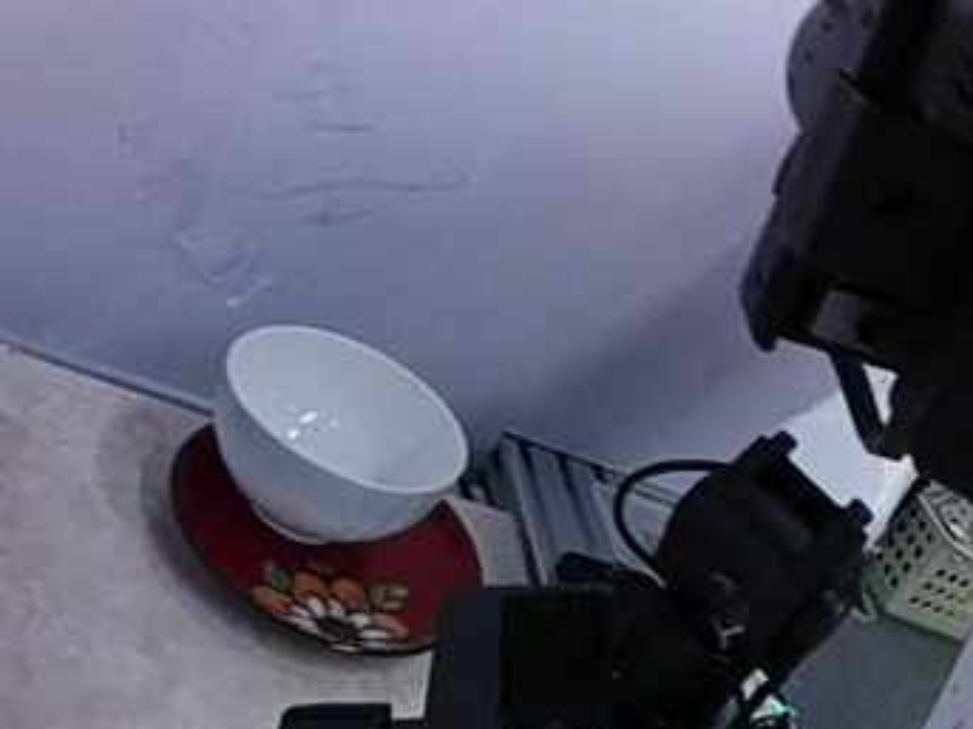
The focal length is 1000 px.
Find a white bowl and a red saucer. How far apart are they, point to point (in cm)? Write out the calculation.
White bowl: at (381, 441), depth: about 48.7 cm
Red saucer: at (358, 597), depth: about 45.6 cm
Difference in the image plane: about 7.3 cm
Depth difference = 48.7 - 45.6 = 3.1 cm
Distance = sqrt(difference in the image plane^2 + depth difference^2) = sqrt(7.3^2 + 3.1^2) = 7.9 cm
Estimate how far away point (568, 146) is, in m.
0.548
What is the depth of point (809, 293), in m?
0.143
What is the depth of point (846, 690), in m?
0.621
